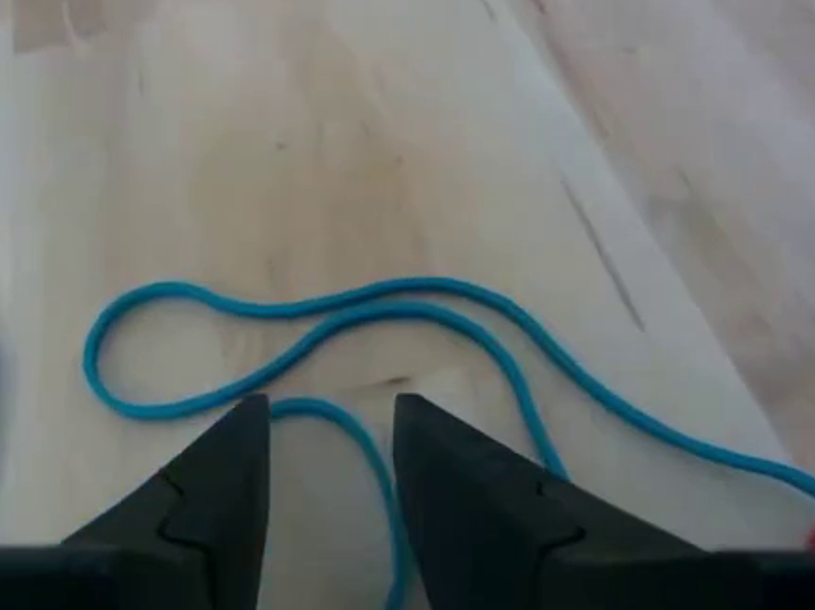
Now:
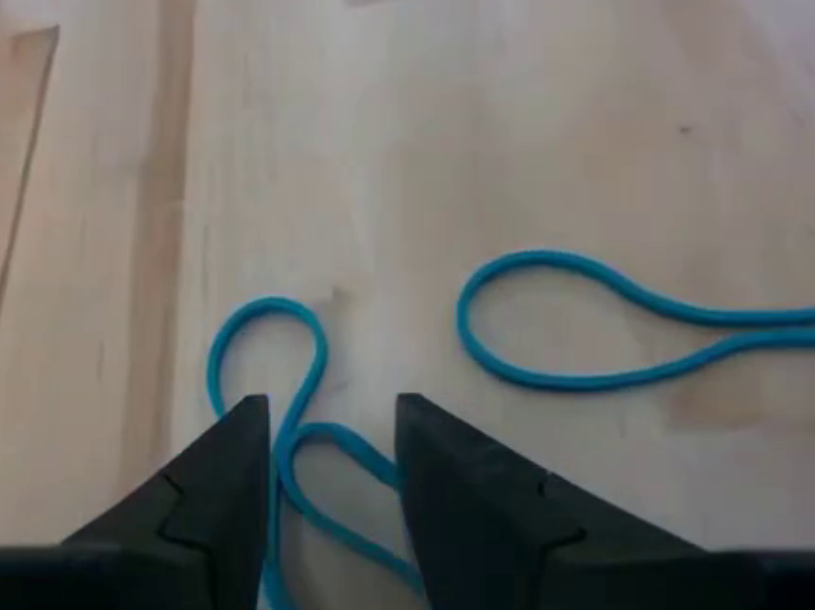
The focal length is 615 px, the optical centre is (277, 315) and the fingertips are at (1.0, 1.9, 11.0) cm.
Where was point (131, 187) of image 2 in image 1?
out of view
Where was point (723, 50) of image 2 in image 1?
[317, 74]
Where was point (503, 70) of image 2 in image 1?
[147, 108]
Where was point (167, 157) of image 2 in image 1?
out of view
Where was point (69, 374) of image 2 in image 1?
out of view
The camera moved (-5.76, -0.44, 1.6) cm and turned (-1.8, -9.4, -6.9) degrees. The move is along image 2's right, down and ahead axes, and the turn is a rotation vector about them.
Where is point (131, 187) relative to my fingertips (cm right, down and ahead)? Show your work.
Same point in image 1: out of view, so can't triangulate
Depth by eye ≈ 15.5 cm
Right of the camera = (x - centre x) × depth / focal length = (131 - 277) × 15.5 / 615 = -3.7 cm
Down from the camera = (y - centre y) × depth / focal length = (187 - 315) × 15.5 / 615 = -3.2 cm
From the fingertips = (right, down, depth) - fingertips = (-3.7, -3.2, 15.5) - (1.0, 1.9, 11.0) = (-4.7, -5.1, 4.5) cm
Between the fingers? no
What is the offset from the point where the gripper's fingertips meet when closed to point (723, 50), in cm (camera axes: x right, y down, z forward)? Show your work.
Same point in image 1: (317, 74)
Lens distortion: small
Without the rotation = (317, 74) rotated by (1.8, 9.4, 6.9) degrees = (453, 57)
Shift in x = 453 - 723 = -270 px
Pixels from centre = 453 - 277 = 176 px
Depth = (focal length × move right - pixels from centre × move ahead) / shift = (615 × (-5.76) - 176 × 1.6) / (-270) = (-3542.4 - 281.6) / (-270) = -3824 / (-270) = 14.2 cm
Right of the camera ≈ 10.5 cm
Down from the camera ≈ -6.2 cm
From the fingertips = (right, down, depth) - fingertips = (10.5, -6.2, 14.2) - (1.0, 1.9, 11.0) = (9.5, -8.1, 3.2) cm
Between the fingers? no
